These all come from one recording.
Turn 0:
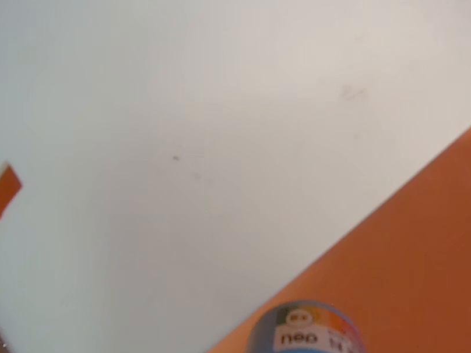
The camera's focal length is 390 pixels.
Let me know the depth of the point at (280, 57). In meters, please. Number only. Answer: 0.089
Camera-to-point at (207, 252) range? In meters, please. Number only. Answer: 0.086
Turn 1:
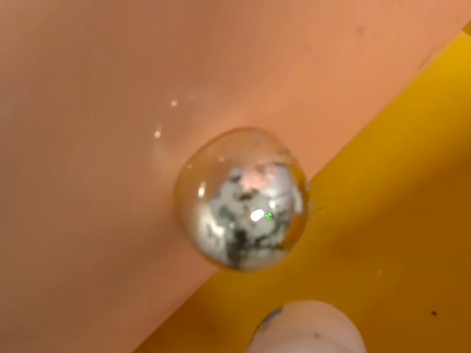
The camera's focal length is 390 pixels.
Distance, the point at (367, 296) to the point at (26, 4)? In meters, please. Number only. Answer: 0.153
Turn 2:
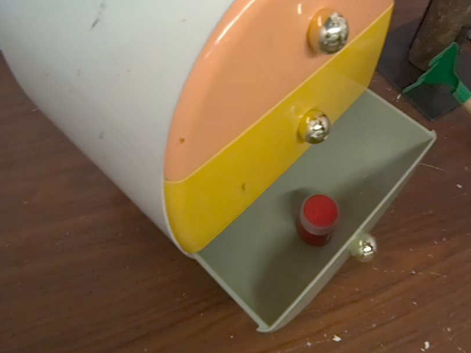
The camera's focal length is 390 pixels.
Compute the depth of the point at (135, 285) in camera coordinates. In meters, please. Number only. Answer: 0.358
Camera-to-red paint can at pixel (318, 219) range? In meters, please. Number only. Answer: 0.329
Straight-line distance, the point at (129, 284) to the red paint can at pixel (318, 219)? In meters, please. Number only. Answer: 0.171
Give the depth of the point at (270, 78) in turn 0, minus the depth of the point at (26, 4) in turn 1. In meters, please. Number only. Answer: 0.044
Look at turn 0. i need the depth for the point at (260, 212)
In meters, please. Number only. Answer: 0.084
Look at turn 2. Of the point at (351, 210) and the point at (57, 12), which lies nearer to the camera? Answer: point at (57, 12)
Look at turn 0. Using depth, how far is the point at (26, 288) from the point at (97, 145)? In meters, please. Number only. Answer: 0.039
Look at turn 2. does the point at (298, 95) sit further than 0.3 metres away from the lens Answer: No
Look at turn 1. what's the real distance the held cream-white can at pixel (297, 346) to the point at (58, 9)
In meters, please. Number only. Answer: 0.065
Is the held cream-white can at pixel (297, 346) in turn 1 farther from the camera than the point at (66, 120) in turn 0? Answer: No
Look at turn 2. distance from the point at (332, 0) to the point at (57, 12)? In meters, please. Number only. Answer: 0.143
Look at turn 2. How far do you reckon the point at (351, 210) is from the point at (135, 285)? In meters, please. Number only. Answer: 0.199
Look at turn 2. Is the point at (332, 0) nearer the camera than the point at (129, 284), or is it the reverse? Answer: point at (332, 0)
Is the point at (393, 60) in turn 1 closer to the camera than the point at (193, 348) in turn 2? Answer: Yes
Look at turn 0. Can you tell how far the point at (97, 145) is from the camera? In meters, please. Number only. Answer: 0.098
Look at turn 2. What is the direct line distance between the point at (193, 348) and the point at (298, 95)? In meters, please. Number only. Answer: 0.213
